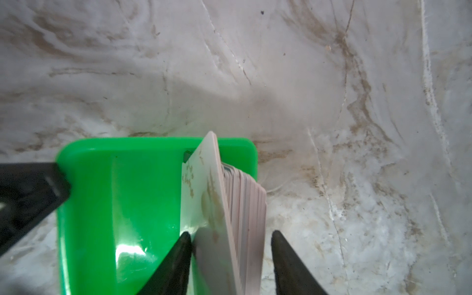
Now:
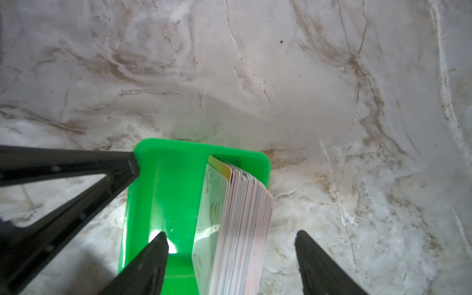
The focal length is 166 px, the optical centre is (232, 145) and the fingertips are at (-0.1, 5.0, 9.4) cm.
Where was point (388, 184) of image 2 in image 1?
[374, 173]
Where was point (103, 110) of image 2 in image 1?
[26, 95]
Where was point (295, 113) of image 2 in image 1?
[280, 99]
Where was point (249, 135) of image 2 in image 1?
[228, 125]
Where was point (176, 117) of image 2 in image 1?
[133, 104]
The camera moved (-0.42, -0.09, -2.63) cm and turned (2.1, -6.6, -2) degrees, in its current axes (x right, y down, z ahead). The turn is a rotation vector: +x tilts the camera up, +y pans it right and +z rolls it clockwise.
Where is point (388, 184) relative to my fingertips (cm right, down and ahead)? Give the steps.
Same point in image 1: (374, 173)
Lens distortion: small
Corrected for the turn = (374, 173) rotated by (-2.1, 6.6, 2) degrees = (411, 189)
Parallax in x = 411 - 388 = 23 px
Pixels from centre = 411 - 232 = 179 px
Depth = (focal length · move right - pixels from centre · move ahead) / parallax = (166 · (-0.42) - 179 · (-2.63)) / 23 = (-69.72 - (-470.77)) / 23 = 401.05 / 23 = 17.4 cm
Right of the camera ≈ 16.4 cm
Down from the camera ≈ 3.8 cm
From the fingertips = (right, down, depth) - fingertips = (16.4, 3.8, 17.4) - (-0.1, 5.0, 9.4) = (16.5, -1.2, 8.0) cm
Between the fingers? no
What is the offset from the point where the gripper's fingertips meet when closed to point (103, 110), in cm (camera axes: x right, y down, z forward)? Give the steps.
Same point in image 1: (26, 95)
Lens distortion: small
Corrected for the turn = (26, 95) rotated by (-2.1, 6.6, 2) degrees = (72, 101)
Parallax in x = 72 - 103 = -31 px
Pixels from centre = 72 - 232 = -160 px
Depth = (focal length · move right - pixels from centre · move ahead) / parallax = (166 · (-0.42) - (-160) · (-2.63)) / (-31) = (-69.72 - 420.8) / (-31) = -490.52 / (-31) = 15.8 cm
Right of the camera = (x - centre x) · depth / focal length = (103 - 232) · 15.8 / 166 = -12.3 cm
Down from the camera = (y - centre y) · depth / focal length = (110 - 145) · 15.8 / 166 = -3.3 cm
From the fingertips = (right, down, depth) - fingertips = (-12.3, -3.3, 15.8) - (-0.1, 5.0, 9.4) = (-12.2, -8.3, 6.4) cm
Between the fingers? no
